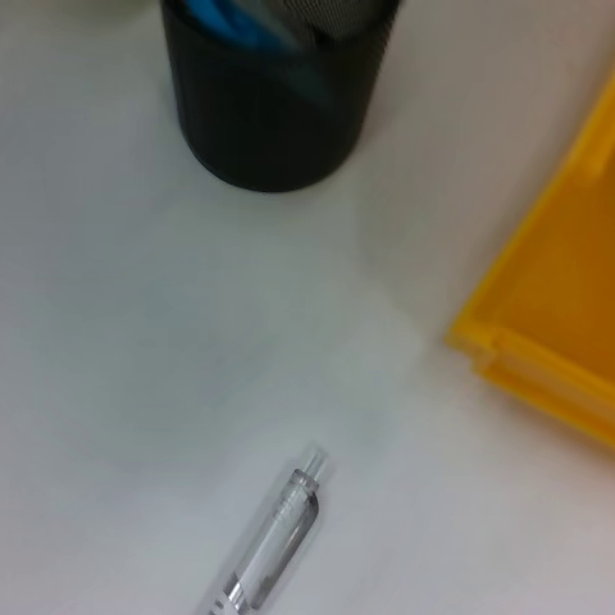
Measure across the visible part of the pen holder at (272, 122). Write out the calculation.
Real size ≈ 7.1 cm
Opposite edges: (176, 96), (370, 96)
Size in the image = 370 − 176 = 194 px
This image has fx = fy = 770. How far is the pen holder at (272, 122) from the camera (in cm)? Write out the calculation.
Depth = focal length × real size / size in the image = 770 × 7.1 / 194 = 28.2 cm
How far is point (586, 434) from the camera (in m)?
0.301
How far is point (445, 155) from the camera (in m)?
0.332
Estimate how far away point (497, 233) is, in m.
0.323
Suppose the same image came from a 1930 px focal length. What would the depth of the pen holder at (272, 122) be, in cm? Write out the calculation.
Depth = focal length × real size / size in the image = 1930 × 7.1 / 194 = 70.6 cm
